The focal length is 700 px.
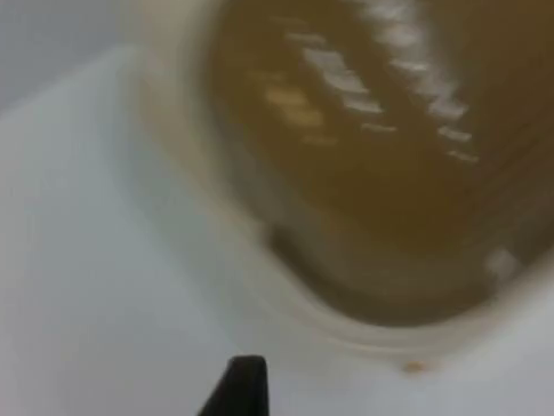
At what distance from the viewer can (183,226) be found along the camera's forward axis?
1.537ft

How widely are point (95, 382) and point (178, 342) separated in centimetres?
5.7

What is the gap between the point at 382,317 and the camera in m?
0.290

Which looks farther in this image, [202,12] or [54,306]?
[54,306]

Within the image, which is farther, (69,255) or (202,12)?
(69,255)

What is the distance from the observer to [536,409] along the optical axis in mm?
362

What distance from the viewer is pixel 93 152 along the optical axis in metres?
0.520

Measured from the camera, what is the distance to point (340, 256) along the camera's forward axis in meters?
0.305

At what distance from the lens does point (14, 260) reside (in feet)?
1.615

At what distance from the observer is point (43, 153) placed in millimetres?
531

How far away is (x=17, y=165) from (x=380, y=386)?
0.319m

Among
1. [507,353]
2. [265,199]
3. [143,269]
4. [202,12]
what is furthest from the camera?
[143,269]

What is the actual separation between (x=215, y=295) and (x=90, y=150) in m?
0.162

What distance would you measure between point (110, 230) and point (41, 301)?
6.4cm

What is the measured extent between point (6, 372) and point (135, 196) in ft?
0.460

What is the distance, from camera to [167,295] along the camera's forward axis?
44.7 cm

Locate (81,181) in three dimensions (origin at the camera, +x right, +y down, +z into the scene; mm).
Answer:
(-141, -19, 510)

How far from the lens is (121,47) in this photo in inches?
22.08

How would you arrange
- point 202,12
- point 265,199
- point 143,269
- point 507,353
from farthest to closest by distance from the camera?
point 143,269 > point 507,353 > point 265,199 > point 202,12

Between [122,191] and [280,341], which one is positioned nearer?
[280,341]

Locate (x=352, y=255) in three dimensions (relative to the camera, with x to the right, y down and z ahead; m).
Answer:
(0.033, 0.021, 0.305)

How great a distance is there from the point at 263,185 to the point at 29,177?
0.271 m

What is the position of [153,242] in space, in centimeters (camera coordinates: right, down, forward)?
(-8.2, 2.3, 46.9)
